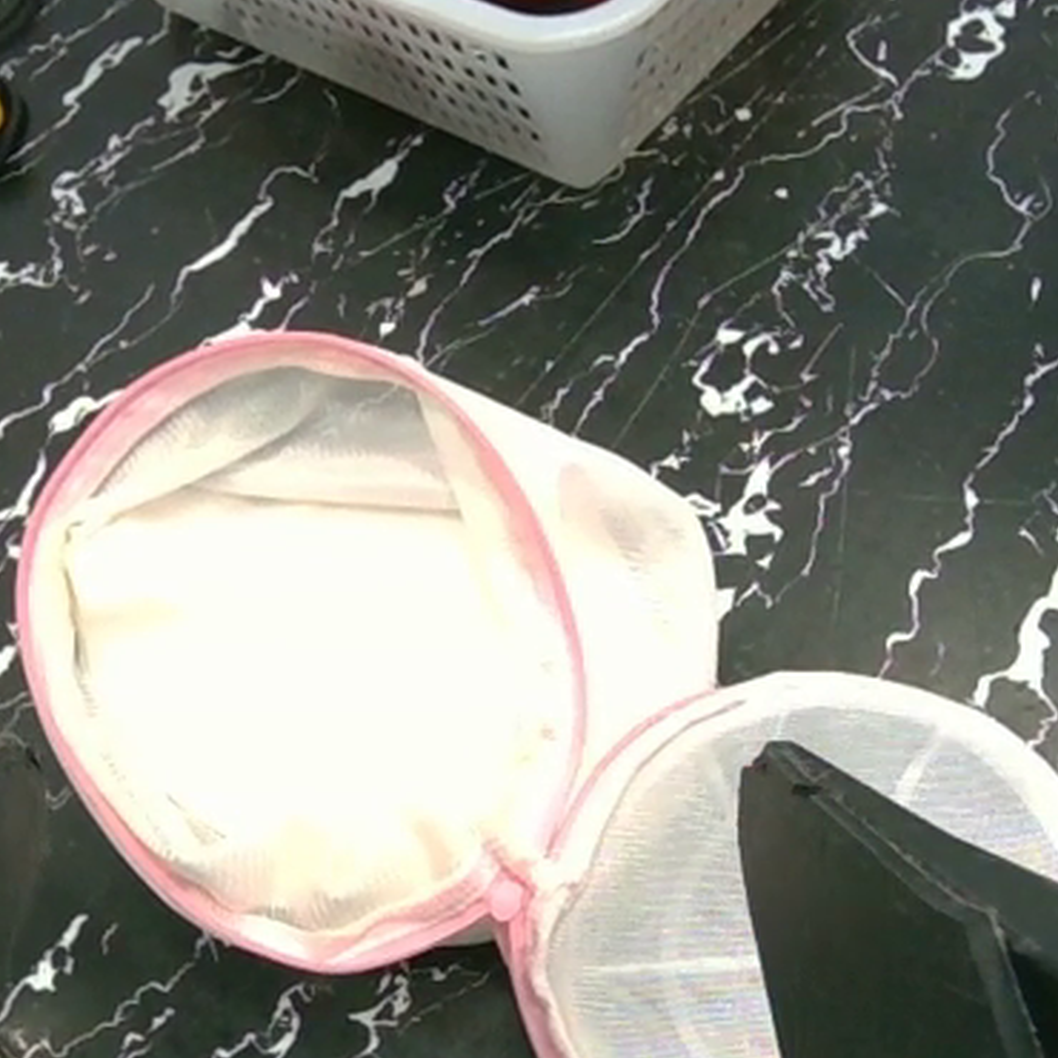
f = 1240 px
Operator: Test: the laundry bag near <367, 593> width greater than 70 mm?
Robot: yes
